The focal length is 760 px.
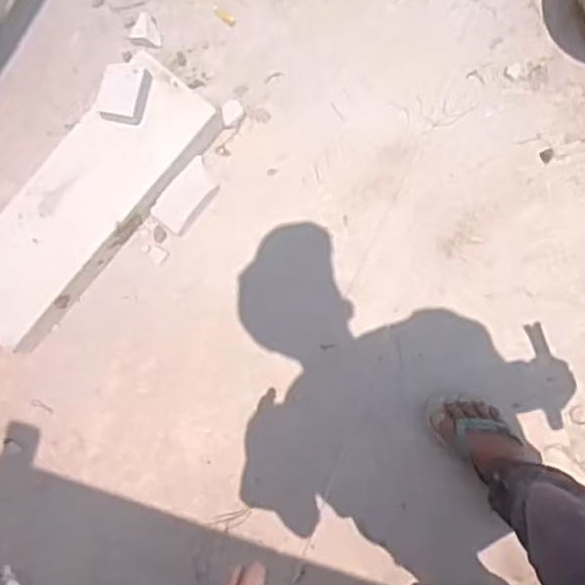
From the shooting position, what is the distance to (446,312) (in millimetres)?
1364

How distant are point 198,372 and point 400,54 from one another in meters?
0.699

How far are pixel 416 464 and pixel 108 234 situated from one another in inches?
27.31

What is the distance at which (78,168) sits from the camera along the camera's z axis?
1.398 m

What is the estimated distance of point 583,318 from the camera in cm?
134.0

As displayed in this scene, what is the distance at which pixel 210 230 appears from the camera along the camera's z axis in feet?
4.680

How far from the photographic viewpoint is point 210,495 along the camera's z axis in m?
1.341

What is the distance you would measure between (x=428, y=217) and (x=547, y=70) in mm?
344

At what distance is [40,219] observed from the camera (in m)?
1.391

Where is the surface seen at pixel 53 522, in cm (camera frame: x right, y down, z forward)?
(-44.1, 42.6, 135.1)

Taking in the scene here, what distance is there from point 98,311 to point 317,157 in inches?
19.51

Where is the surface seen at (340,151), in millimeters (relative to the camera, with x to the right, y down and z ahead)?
(87, -255, 1436)

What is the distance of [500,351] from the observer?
1.345m

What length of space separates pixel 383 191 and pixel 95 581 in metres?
0.886

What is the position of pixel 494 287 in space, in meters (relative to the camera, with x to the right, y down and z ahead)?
(0.360, -0.005, 1.368)

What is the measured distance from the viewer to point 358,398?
1355 mm

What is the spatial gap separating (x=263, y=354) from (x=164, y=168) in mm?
385

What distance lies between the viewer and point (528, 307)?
135.6 centimetres
